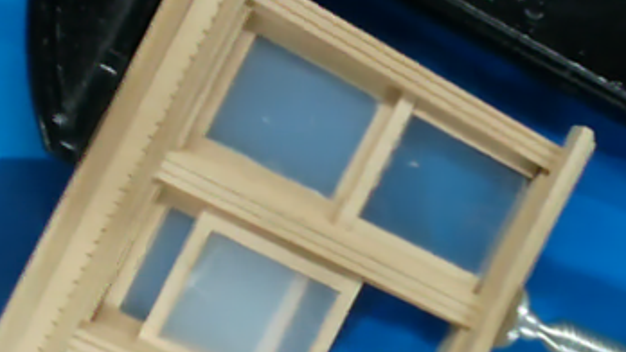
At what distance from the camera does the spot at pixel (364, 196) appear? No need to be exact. 11 in.
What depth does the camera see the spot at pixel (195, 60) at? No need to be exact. 10 in.
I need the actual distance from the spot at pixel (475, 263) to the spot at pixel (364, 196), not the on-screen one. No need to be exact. 2 in.
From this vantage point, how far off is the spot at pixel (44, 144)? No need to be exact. 10 in.
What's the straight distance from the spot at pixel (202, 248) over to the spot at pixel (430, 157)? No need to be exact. 3 in.
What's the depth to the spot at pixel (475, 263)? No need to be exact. 11 in.
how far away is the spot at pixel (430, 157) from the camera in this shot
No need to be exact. 11 in.
